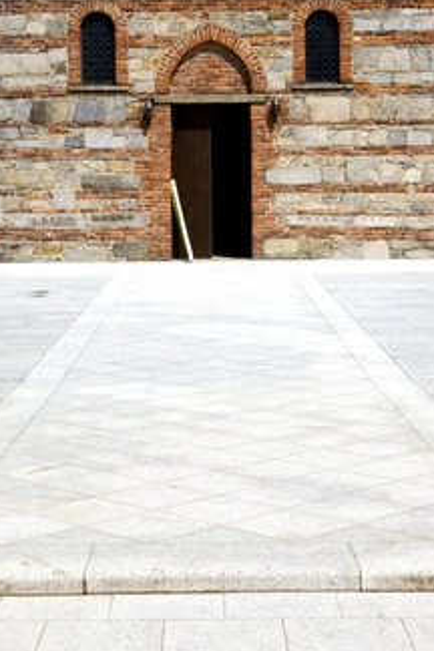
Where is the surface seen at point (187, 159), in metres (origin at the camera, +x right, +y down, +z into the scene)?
(-0.53, -3.00, 20.03)

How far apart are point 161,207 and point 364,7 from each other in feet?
16.6

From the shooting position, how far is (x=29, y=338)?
11.1 m

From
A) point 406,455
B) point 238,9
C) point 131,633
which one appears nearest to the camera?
point 131,633

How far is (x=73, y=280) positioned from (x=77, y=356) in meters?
7.14

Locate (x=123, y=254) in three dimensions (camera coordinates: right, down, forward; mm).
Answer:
(-1669, -1275, 19916)

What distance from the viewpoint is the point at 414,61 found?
19.4 m

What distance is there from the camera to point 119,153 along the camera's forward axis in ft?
64.5

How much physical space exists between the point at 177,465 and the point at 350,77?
14.3 m

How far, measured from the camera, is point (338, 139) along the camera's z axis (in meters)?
19.6

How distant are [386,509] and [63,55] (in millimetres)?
15437

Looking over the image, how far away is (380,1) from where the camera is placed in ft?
63.0

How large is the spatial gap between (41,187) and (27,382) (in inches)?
451

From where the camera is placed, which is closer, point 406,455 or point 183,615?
point 183,615

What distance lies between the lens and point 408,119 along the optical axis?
1949 cm

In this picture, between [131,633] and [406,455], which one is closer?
[131,633]

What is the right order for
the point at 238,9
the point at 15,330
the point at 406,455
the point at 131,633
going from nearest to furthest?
1. the point at 131,633
2. the point at 406,455
3. the point at 15,330
4. the point at 238,9

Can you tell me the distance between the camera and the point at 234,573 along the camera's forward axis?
456cm

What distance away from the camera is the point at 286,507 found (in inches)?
214

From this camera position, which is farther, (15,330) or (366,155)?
(366,155)

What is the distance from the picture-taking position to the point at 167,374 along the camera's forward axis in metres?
9.01

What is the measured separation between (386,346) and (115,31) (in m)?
11.0

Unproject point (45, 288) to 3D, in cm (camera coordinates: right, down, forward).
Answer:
(-243, -53, 1582)
